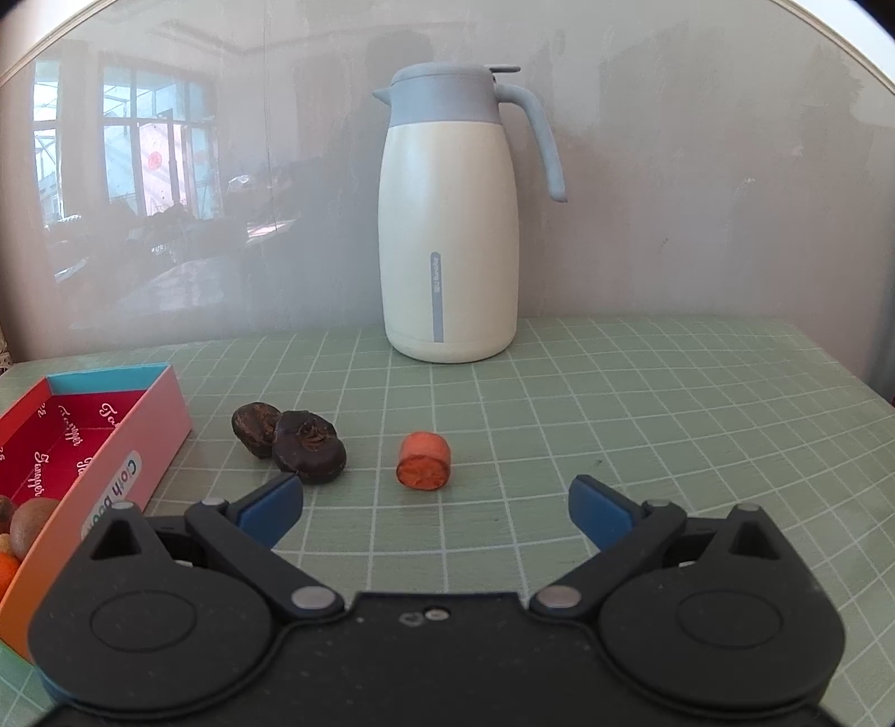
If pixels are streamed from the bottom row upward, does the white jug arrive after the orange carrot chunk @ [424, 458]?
yes
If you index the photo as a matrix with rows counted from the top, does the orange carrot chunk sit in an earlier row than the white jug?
no
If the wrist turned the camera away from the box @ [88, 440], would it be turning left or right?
right
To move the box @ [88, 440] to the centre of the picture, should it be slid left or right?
right
